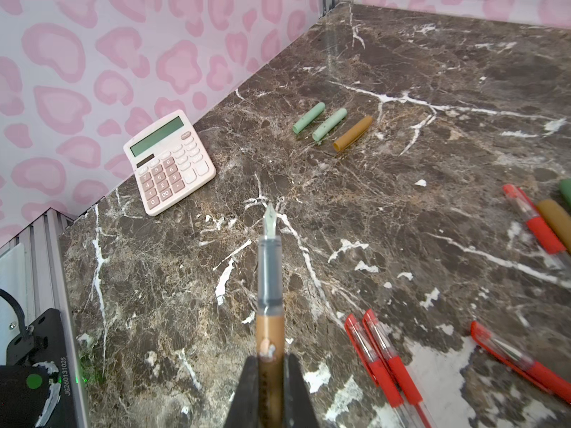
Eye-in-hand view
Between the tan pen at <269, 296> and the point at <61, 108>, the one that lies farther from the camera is the point at <61, 108>.
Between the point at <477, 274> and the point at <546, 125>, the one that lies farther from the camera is the point at <546, 125>.
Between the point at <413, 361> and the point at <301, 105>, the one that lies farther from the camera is the point at <301, 105>.
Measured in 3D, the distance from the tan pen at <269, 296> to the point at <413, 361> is 17.4 cm.
